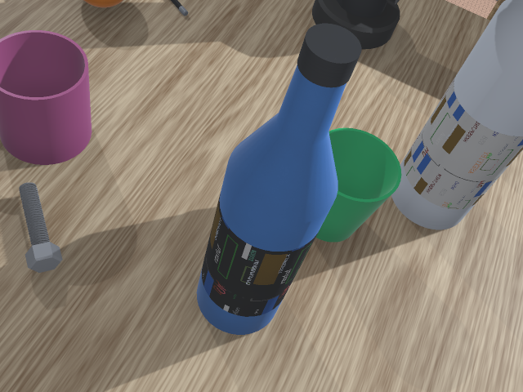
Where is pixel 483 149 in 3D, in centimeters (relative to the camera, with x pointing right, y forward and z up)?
(19.7, 53.1, 4.1)

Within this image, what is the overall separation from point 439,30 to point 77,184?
55.0 centimetres

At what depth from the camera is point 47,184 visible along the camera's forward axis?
1.887 ft

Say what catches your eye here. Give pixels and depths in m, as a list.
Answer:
- cup (359,179): 0.603 m

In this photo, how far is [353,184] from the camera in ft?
2.003

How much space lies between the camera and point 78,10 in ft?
2.367

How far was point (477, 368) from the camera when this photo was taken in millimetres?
553

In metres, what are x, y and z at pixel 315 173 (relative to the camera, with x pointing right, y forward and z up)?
(0.032, 0.362, 0.014)

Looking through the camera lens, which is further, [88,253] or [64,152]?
[64,152]

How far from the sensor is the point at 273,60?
0.738m

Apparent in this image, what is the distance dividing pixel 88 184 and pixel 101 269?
0.095 metres

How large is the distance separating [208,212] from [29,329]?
19.5 cm

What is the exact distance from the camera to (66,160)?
0.594 meters

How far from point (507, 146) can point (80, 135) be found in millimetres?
398

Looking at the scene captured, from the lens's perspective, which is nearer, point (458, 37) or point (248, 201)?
point (248, 201)

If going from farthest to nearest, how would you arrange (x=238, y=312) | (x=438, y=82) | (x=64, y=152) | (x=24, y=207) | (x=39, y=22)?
1. (x=438, y=82)
2. (x=39, y=22)
3. (x=64, y=152)
4. (x=24, y=207)
5. (x=238, y=312)

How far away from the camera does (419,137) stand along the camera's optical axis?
597 mm

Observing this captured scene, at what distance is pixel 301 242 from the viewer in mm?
405
